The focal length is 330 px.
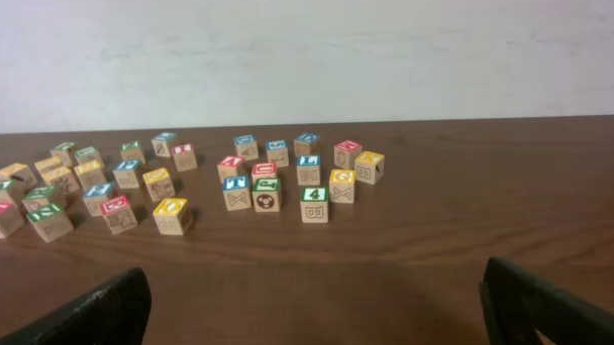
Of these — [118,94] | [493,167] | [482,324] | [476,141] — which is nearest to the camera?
[482,324]

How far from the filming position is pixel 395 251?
0.331 metres

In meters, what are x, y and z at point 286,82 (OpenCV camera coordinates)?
(-0.037, -0.162, 0.589)

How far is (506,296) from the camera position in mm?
82

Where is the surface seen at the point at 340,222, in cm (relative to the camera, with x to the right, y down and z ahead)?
(3.9, 5.7, 37.5)

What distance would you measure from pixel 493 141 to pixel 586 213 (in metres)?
0.186

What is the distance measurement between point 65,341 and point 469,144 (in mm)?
555

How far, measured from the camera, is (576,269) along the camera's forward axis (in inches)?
11.72

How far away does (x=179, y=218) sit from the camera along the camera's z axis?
0.361 meters

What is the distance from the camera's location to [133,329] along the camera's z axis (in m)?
0.084

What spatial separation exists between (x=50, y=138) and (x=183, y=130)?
26.5 cm

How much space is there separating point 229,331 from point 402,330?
0.457ft

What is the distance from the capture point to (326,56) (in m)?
0.563

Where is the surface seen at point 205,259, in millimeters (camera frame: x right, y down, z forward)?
(-105, 90, 337)

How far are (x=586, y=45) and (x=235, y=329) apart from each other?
667 millimetres

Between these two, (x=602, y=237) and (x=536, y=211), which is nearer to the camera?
(x=602, y=237)

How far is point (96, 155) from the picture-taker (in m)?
0.509

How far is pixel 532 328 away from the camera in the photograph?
7.5cm

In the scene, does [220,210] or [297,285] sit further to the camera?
[220,210]

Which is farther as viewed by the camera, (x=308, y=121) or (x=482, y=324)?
(x=308, y=121)

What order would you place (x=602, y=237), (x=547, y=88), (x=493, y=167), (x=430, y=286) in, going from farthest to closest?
(x=547, y=88) > (x=493, y=167) > (x=602, y=237) > (x=430, y=286)

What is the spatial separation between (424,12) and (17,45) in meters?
0.711

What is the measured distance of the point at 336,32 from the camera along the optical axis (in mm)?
542
